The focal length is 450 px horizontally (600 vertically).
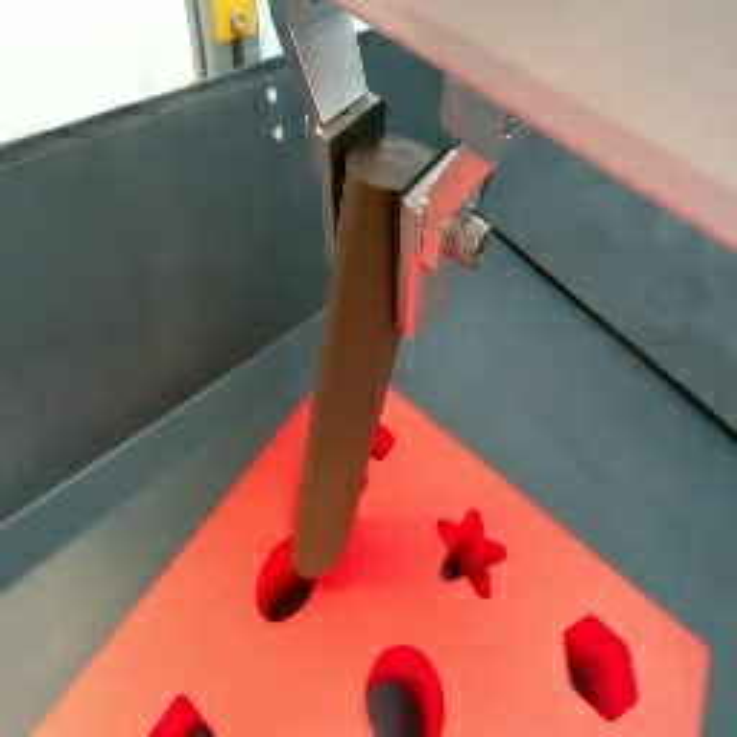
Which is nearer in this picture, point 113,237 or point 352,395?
point 352,395

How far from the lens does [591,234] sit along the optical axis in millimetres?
410

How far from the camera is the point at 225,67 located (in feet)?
1.069

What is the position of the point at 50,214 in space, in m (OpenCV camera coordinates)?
(-0.169, -0.063, 0.242)

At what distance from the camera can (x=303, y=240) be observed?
354 millimetres

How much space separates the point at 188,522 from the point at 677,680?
0.272 m

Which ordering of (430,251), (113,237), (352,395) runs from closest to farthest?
(430,251) < (352,395) < (113,237)

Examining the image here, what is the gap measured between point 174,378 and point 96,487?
7.2cm

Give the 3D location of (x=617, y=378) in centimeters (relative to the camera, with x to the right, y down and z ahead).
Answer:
(21.8, 0.7, 37.7)

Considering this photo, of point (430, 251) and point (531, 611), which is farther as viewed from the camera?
point (531, 611)

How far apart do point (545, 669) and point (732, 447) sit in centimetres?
25.5

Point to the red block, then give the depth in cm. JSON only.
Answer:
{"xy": [505, 649], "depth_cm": 21.2}

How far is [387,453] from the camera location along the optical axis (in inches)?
11.01

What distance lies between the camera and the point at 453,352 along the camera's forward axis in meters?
0.377

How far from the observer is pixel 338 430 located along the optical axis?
0.165 meters

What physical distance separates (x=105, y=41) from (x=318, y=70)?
0.314m

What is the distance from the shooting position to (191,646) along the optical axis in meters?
0.203

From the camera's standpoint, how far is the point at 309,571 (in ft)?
0.682
